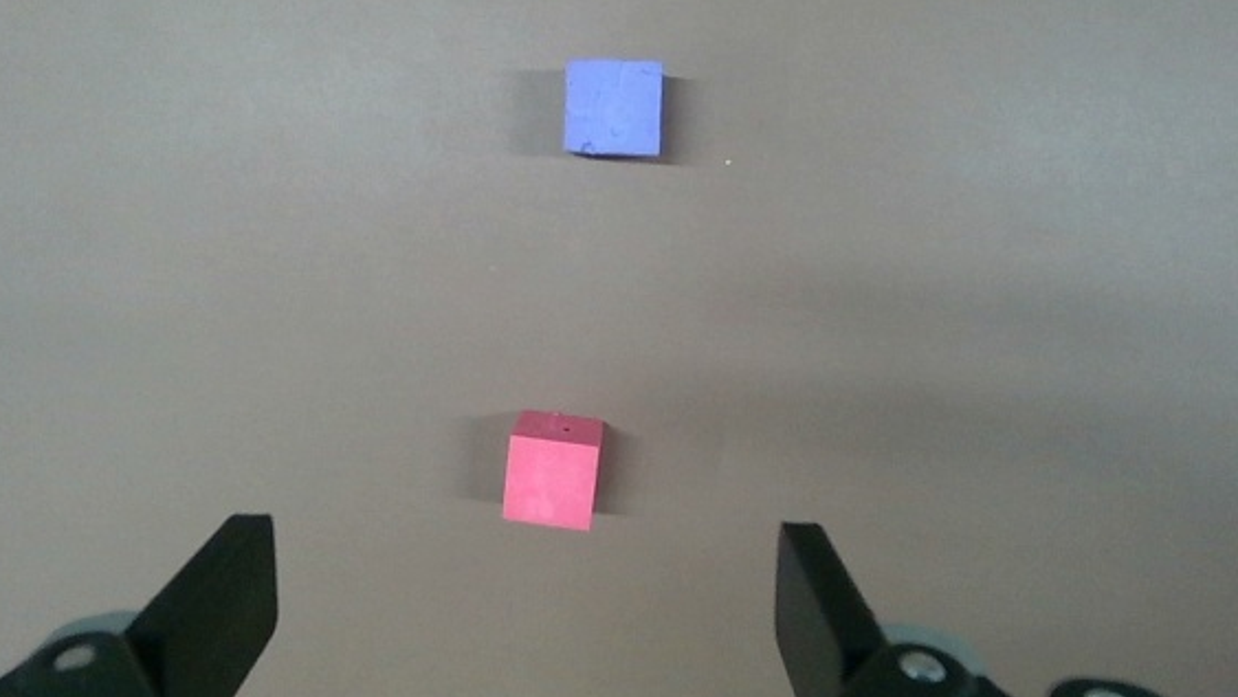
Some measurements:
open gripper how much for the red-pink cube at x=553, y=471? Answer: around 6.2 cm
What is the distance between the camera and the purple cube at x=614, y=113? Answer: around 54.7 cm
